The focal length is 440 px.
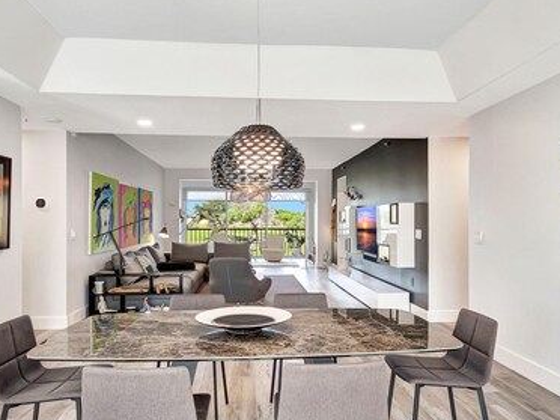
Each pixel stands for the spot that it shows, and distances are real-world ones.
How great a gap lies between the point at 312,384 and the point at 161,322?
1.14 metres

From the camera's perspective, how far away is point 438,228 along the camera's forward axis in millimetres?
5616

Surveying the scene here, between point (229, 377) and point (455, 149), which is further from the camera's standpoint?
point (455, 149)

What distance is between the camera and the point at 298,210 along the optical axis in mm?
13015

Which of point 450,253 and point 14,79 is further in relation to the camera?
point 450,253

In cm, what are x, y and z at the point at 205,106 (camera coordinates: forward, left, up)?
(396, 66, 93)

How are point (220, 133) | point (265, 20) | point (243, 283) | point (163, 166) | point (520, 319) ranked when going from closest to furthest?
1. point (265, 20)
2. point (520, 319)
3. point (220, 133)
4. point (243, 283)
5. point (163, 166)

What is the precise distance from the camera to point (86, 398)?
66.4 inches

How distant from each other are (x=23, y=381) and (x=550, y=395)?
358cm

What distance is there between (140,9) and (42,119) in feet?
7.14

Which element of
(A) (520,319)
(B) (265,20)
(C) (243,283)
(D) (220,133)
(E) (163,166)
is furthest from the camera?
(E) (163,166)

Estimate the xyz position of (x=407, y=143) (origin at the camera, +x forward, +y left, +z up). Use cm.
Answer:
(625, -179, 93)

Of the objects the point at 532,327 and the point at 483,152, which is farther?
the point at 483,152

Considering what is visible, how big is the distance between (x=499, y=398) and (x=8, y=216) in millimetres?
4322

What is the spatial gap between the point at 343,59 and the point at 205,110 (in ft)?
4.36

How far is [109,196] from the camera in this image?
657 centimetres

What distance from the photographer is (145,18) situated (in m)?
3.16

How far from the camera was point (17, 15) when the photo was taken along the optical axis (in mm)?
2927

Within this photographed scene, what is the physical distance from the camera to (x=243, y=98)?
373 centimetres

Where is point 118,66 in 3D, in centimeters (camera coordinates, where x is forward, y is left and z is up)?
(359, 130, 115)

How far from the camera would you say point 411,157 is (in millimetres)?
6105

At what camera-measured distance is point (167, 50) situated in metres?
3.59

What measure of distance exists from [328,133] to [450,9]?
2.23 meters
